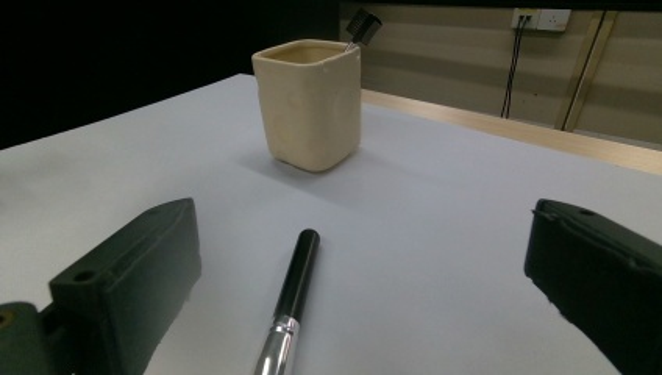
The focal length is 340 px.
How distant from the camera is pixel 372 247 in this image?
0.821 feet

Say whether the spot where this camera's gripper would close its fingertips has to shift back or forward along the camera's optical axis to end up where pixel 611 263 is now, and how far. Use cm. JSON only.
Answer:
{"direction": "back", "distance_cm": 4.6}

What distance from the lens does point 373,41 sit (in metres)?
1.586

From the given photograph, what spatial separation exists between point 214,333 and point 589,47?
56.32 inches

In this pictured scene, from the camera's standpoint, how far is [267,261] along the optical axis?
0.806 ft

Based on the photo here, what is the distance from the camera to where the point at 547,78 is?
1.239 m

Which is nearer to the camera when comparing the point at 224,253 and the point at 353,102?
the point at 224,253

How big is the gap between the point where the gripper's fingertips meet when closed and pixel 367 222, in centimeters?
16.5

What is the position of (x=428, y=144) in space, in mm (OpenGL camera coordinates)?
(108, 47, -373)

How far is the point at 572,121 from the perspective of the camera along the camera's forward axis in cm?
126.6

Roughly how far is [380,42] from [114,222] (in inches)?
59.68

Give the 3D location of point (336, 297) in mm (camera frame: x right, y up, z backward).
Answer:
(4, -71, -216)

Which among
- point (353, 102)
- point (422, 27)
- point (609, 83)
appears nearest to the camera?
point (353, 102)

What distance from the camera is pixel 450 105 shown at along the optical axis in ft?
4.920

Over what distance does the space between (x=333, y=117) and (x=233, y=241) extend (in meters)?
0.139

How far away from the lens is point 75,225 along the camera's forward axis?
29.3 cm

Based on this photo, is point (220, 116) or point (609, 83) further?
point (609, 83)

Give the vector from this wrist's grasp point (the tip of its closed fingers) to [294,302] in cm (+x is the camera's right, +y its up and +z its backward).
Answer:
(-3.0, -6.1, -8.6)

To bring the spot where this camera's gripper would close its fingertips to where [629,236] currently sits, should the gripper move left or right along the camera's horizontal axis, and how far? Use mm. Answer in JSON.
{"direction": "right", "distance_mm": 52}

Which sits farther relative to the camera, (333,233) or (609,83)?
(609,83)

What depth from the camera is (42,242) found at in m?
0.276

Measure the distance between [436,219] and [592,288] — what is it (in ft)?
0.666

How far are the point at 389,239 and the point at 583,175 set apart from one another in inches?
7.86

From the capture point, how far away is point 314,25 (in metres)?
1.136

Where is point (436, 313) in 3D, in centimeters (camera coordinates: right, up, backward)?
(6.3, -7.6, -20.3)

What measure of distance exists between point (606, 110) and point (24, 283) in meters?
1.560

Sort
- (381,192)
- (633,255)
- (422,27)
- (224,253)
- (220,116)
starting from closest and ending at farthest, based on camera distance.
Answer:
(633,255), (224,253), (381,192), (220,116), (422,27)
